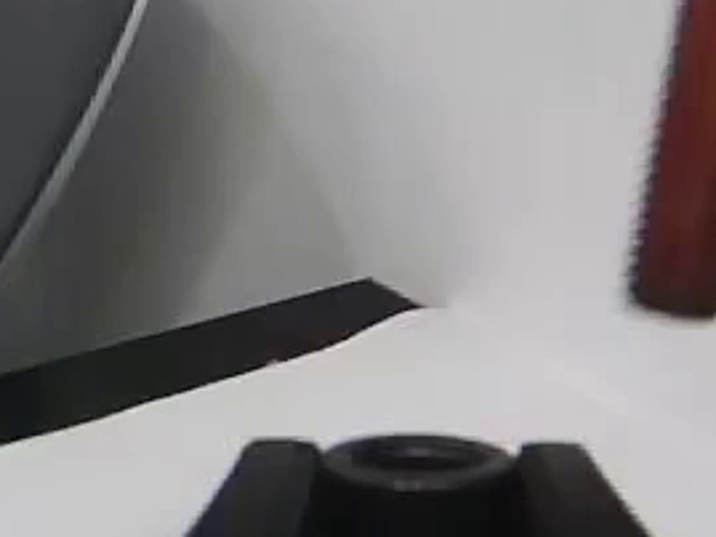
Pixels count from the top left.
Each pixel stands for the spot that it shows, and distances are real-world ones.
Q1. If I drew a straight line from the spot at (411, 304) to the spot at (350, 19), how long would it be?
A1. Approximately 19.2cm

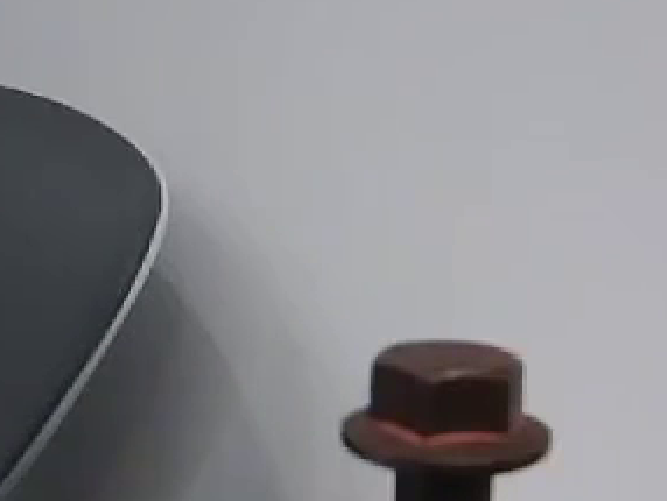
Q2. If I drew a straight line from the spot at (441, 126) to the copper flange bolt at pixel (444, 408), how long would it be?
A2. Approximately 70.7cm

